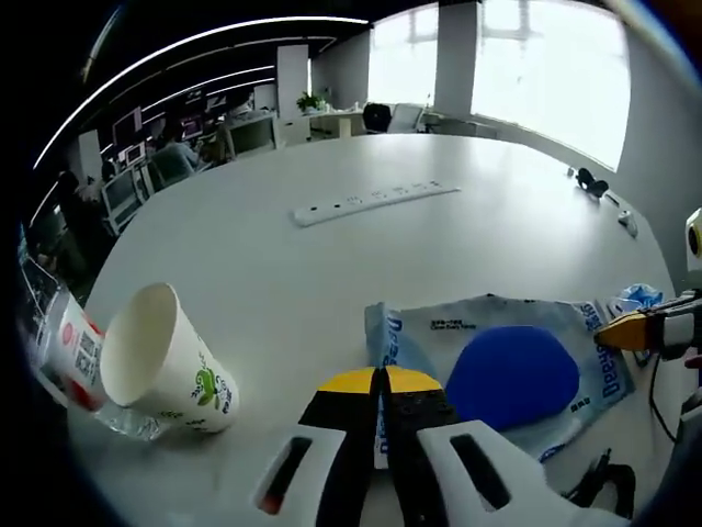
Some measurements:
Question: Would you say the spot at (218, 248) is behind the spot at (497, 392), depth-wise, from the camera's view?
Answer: yes

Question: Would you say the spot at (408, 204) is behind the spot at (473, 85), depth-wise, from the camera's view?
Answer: no

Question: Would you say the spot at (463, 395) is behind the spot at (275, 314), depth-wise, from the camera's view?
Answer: no

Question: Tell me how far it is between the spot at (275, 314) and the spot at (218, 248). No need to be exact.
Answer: The distance is about 150 mm.

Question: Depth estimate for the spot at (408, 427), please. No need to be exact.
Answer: Depth: 61 mm.

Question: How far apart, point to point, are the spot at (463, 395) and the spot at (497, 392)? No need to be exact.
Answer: About 23 mm.

